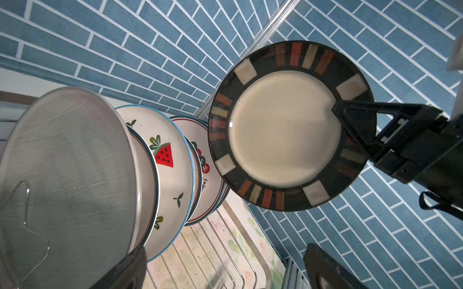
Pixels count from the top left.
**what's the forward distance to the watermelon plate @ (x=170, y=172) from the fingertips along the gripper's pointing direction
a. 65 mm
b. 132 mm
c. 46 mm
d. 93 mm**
b

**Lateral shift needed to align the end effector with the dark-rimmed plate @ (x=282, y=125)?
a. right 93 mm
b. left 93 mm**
a

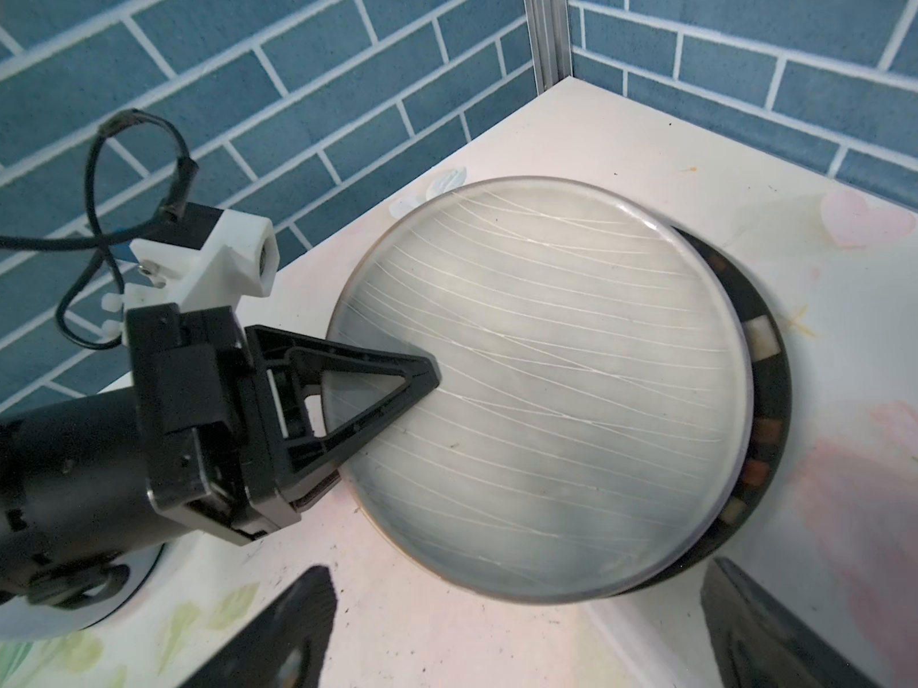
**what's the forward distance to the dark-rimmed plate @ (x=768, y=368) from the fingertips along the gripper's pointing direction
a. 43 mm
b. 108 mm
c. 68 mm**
b

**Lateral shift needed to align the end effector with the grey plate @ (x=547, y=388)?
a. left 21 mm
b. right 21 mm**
b

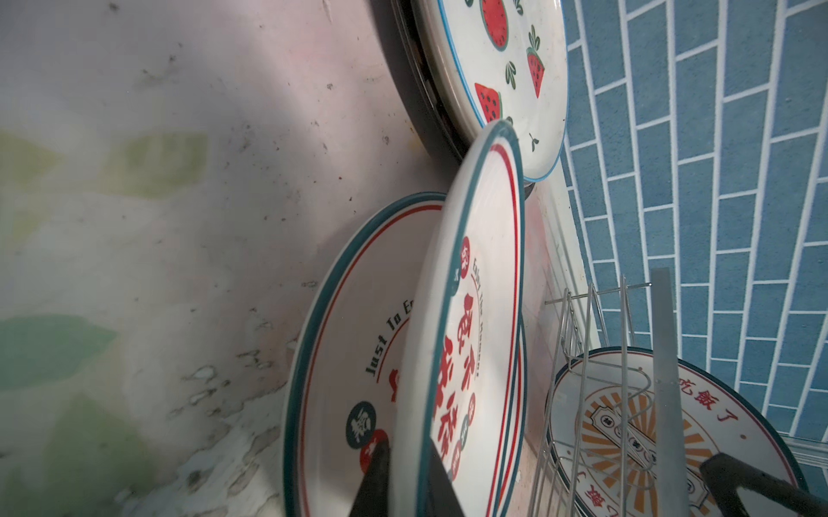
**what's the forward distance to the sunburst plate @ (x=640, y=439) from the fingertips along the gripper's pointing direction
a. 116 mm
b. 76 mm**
a

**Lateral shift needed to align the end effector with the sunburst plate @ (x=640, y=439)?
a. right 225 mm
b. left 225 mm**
a

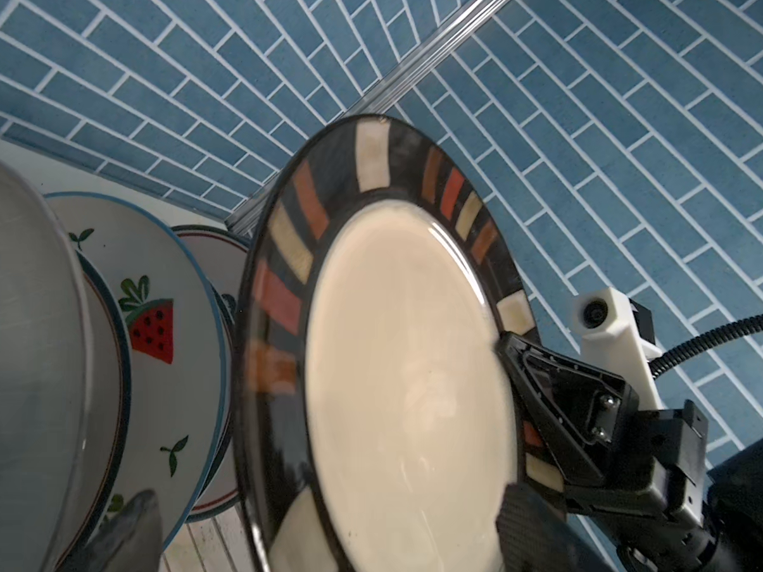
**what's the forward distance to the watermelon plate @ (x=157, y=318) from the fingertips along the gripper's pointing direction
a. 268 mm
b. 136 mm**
b

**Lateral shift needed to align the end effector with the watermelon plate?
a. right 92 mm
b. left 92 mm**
b

